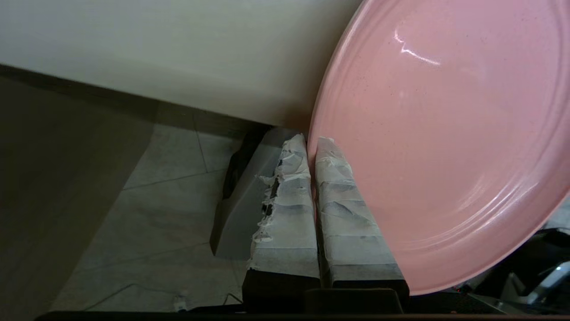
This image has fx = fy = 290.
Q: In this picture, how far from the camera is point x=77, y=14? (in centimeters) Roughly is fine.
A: 11 centimeters.
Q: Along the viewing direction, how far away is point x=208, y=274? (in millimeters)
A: 1308 millimeters.
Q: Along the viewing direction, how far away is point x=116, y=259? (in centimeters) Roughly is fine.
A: 117 centimeters.
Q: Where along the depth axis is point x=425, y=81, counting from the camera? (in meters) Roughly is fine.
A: 0.15 meters.
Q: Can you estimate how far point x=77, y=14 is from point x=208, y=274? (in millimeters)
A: 1345 millimeters.
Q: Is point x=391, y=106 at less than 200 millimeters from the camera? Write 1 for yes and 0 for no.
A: 1
